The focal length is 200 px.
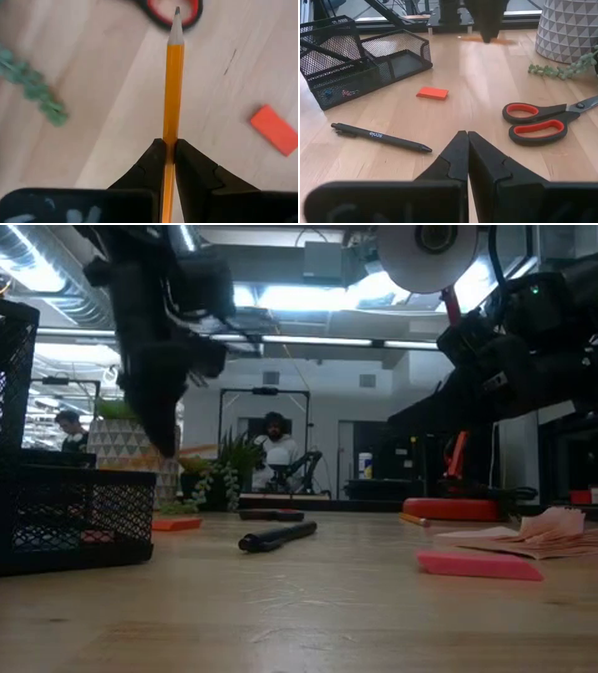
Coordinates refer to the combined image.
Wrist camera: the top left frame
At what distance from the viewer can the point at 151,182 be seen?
6.1 cm

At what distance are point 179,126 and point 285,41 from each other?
0.375 ft

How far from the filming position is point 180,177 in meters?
0.09

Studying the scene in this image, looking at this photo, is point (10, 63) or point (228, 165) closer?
point (10, 63)

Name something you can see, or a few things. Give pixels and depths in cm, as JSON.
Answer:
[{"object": "orange eraser", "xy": [276, 128], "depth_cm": 17.0}, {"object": "red-handled scissors", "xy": [168, 11], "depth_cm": 16.6}, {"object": "orange pencil", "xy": [173, 87], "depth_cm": 8.7}, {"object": "wooden desk", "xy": [99, 93], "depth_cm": 17.2}]

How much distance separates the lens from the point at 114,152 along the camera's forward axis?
17.6cm

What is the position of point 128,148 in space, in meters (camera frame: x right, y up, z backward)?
(-0.018, -0.033, -0.176)

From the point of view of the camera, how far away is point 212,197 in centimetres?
5.4

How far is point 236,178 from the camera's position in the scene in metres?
0.06

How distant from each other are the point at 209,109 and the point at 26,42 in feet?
0.54

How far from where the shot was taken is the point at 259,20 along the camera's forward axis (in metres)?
0.17

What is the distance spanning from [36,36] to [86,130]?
0.09 metres

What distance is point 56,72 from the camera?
169 mm

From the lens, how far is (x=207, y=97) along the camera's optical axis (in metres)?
0.17

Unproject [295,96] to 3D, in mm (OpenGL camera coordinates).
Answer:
(127, 13, -175)

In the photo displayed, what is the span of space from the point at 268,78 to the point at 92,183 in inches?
7.07
